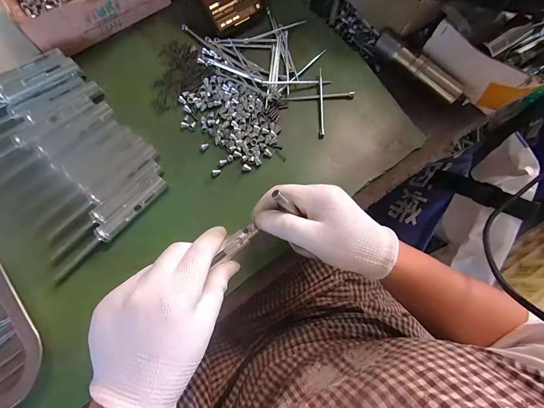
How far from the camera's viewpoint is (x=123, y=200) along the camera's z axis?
0.985ft

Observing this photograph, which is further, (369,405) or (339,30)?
(339,30)

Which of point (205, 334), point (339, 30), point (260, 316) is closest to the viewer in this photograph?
point (205, 334)

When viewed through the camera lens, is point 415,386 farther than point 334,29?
No

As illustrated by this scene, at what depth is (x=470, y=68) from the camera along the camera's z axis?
322mm

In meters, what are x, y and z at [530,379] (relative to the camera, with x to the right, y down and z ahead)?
(0.175, 0.119, 0.186)

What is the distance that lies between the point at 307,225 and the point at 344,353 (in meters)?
0.15

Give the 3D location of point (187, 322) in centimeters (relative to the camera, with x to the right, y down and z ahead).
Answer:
(-5.9, 8.3, 19.3)

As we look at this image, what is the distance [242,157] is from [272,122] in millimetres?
58

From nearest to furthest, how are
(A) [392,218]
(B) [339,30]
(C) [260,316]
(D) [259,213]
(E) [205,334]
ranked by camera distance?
(E) [205,334] → (D) [259,213] → (B) [339,30] → (C) [260,316] → (A) [392,218]

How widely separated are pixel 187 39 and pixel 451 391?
447 millimetres

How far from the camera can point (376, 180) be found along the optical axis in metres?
0.33

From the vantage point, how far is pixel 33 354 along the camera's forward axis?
0.24m

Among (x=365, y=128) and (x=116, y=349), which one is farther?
(x=365, y=128)

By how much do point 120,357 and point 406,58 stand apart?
0.42m

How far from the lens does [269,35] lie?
1.205 feet

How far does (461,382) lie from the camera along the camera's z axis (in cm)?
18.8

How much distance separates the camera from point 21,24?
299 millimetres

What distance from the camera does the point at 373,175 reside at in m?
0.33

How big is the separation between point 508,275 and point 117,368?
0.69 metres

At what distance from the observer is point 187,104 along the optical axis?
0.34 metres

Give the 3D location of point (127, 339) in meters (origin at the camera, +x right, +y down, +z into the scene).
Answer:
(-0.095, 0.089, 0.181)

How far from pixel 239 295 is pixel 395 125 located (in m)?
0.27
